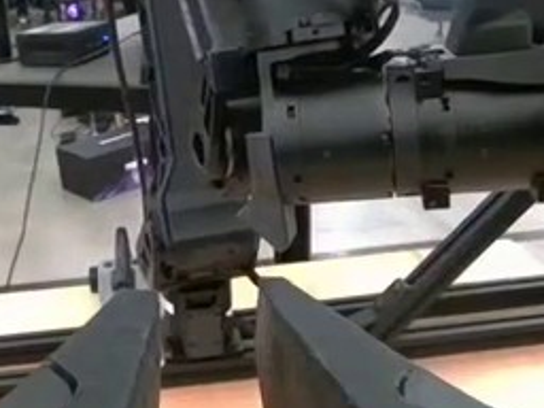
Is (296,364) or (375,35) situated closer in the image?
(296,364)

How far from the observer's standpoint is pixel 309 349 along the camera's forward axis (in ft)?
0.27

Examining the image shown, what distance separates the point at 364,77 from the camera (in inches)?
11.35

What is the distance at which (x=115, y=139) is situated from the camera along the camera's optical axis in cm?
320.5

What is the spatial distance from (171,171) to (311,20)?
22.1 cm

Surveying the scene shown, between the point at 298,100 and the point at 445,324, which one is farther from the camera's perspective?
the point at 445,324

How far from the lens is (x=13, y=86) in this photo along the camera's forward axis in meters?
1.00

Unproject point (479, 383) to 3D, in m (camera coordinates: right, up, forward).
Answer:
(0.153, -0.136, 0.562)

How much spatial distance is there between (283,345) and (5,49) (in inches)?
42.94

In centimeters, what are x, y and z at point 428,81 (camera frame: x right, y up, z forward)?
(5.8, 4.7, 27.8)

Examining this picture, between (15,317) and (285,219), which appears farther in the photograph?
(15,317)

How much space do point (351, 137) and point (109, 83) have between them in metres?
0.73

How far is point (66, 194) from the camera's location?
306.1 centimetres

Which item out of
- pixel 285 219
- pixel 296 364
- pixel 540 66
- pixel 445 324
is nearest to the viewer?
pixel 296 364

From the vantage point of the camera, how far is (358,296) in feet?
2.12

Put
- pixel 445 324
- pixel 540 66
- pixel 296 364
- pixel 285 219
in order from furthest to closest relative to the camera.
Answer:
pixel 445 324 > pixel 285 219 > pixel 540 66 > pixel 296 364

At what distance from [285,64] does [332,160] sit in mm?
45

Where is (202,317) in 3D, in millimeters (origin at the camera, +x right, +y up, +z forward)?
(-55, -89, 542)

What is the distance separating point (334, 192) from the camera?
0.29 m

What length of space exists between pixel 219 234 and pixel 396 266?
27.4 cm

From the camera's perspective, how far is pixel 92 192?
3.05 meters

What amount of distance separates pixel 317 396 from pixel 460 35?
0.23 metres

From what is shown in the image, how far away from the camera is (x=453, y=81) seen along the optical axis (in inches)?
10.94
